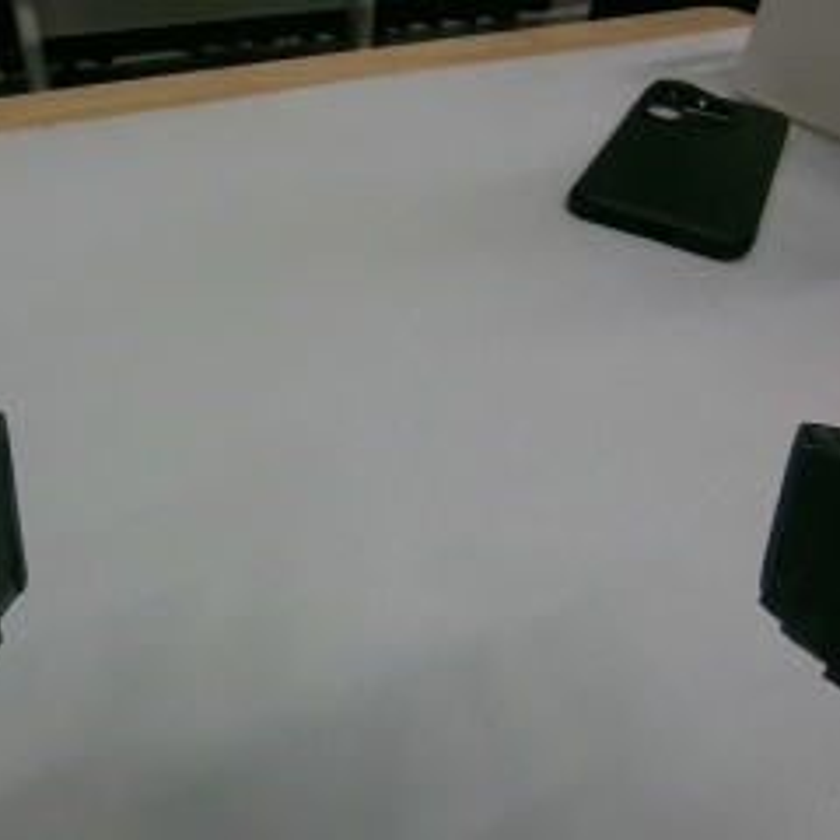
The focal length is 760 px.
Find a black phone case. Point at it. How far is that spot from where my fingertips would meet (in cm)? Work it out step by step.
Where the fingertips would meet: at (391, 465), depth ≈ 11.2 cm
Black phone case: at (680, 169), depth ≈ 34.3 cm
Forward = object depth − fingertip depth = 34.3 − 11.2 = 23.1 cm
Right of the fingertips ≈ 15.4 cm
Down from the fingertips ≈ -12.0 cm
Total distance = √(forward² + right² + down²) = √(23.1² + 15.4² + (-12.0)²) = 30.2 cm
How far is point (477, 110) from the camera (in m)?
0.406
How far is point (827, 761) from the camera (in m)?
0.161
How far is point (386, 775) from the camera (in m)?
0.154
